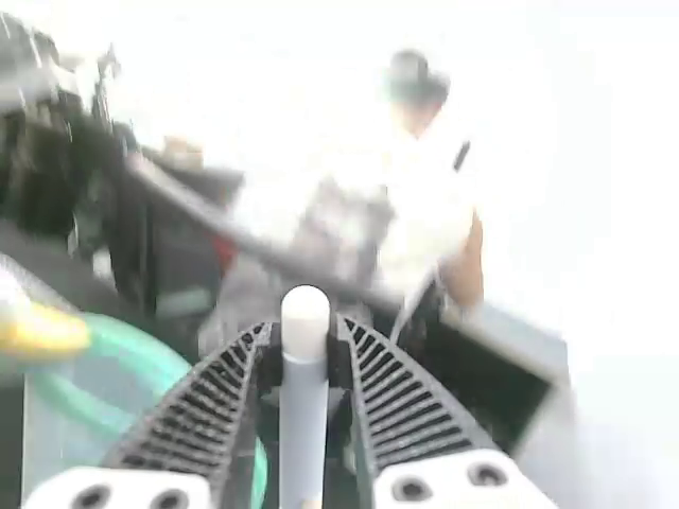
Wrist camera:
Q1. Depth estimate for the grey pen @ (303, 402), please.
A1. Looks like 13.2 centimeters.

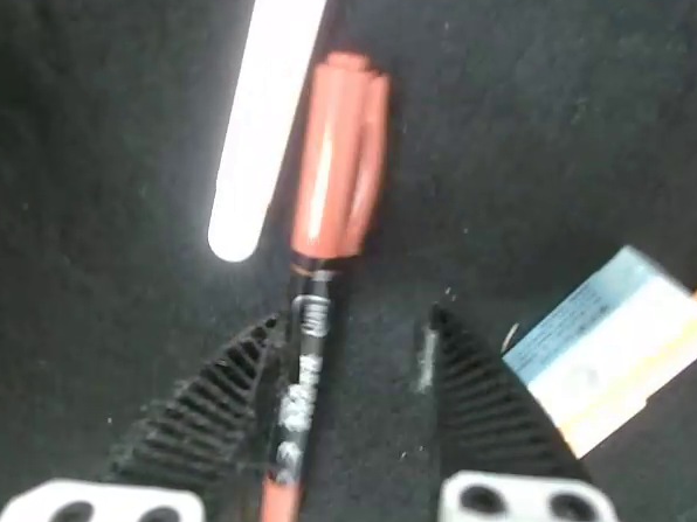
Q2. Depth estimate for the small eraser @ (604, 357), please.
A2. Looks like 11.9 centimeters.

